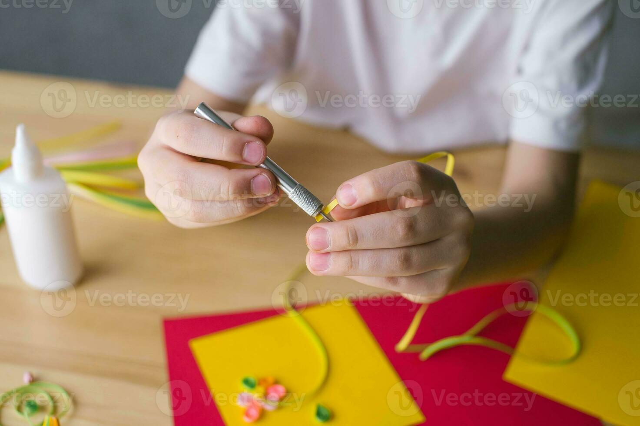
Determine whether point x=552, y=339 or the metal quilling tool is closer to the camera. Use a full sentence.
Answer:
Looking at point x=552, y=339 and the metal quilling tool, the camera sits closer to the metal quilling tool.
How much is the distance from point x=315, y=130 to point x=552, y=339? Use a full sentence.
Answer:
The distance from point x=315, y=130 to point x=552, y=339 is 10.2 in.
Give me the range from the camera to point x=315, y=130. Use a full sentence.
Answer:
In camera coordinates, point x=315, y=130 has a depth of 27.0 in.
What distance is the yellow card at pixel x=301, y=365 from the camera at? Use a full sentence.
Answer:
The depth of the yellow card at pixel x=301, y=365 is 19.7 in.
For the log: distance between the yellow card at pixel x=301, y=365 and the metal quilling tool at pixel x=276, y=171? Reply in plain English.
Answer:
Straight-line distance, the yellow card at pixel x=301, y=365 to the metal quilling tool at pixel x=276, y=171: 4.7 in.
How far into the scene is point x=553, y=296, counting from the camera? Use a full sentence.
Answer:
The estimated depth of point x=553, y=296 from the camera is 21.9 in.
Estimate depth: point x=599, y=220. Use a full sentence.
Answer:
Looking through the camera, point x=599, y=220 is about 24.3 in away.
